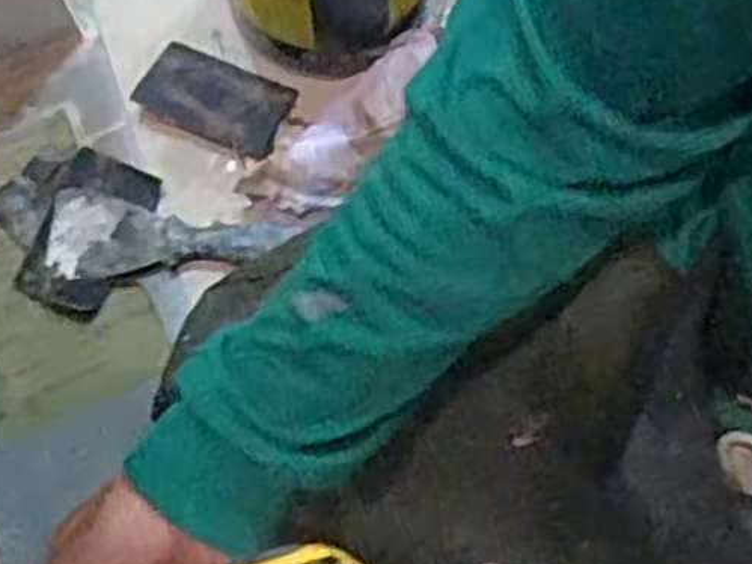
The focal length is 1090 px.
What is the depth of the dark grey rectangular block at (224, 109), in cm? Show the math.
Opposite edges: (146, 72), (280, 130)
True span ≈ 11.6 cm
Span in pixels = √((280 - 146)² + (130 - 72)²) = 146 px
Distance from the camera = focal length × true span / span in pixels = 1090 × 11.6 / 146 = 86.6 cm
